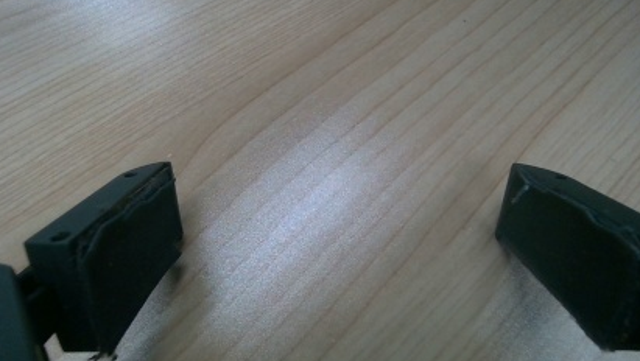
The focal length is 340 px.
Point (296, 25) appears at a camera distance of 13.3 centimeters.
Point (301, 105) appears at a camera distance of 11.8 centimeters.
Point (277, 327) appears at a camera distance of 9.0 centimeters.
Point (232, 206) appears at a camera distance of 10.3 centimeters.
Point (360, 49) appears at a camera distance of 12.9 centimeters.
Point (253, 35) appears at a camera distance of 13.0 centimeters.
